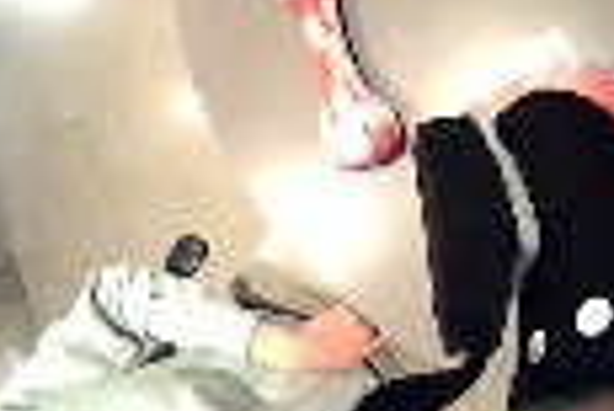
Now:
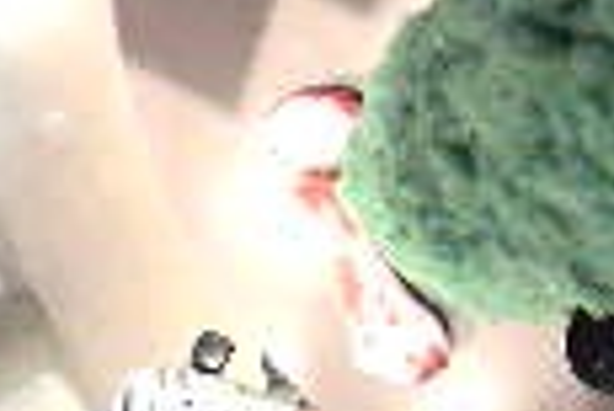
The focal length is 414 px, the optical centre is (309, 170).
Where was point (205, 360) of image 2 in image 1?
[179, 263]
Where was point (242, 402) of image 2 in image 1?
[210, 306]
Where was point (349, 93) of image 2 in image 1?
out of view
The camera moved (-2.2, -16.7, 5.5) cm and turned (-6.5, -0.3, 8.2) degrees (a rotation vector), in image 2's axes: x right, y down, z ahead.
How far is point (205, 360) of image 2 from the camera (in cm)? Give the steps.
Match in image 1: (179, 263)
Lens distortion: too large to triangulate
Depth by eye ≈ 53.1 cm
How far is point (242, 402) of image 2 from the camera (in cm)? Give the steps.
Match in image 1: (210, 306)
Lens distortion: too large to triangulate
Depth by eye ≈ 48.8 cm
